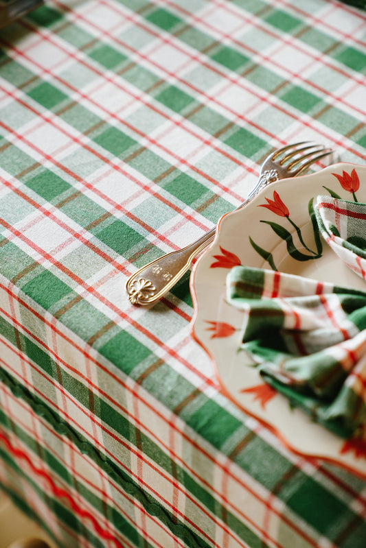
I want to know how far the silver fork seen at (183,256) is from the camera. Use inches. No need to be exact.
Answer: 24 inches
